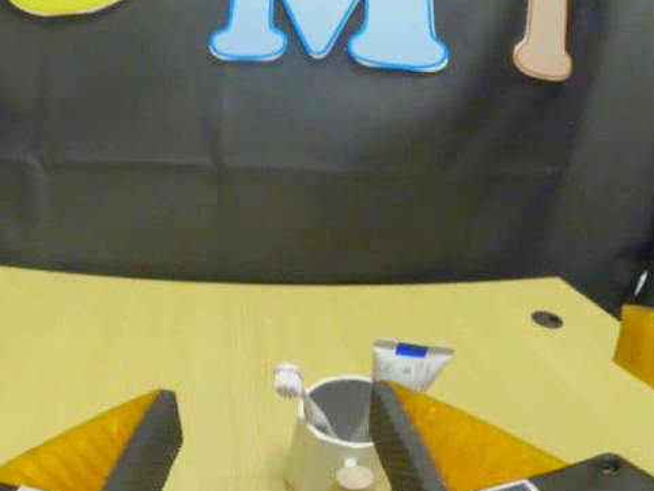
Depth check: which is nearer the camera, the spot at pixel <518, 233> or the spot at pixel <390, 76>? spot at pixel <390, 76>
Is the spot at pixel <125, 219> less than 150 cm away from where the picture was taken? Yes.
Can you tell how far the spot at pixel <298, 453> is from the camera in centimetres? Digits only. 28.4
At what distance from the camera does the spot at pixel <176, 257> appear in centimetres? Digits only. 71.9
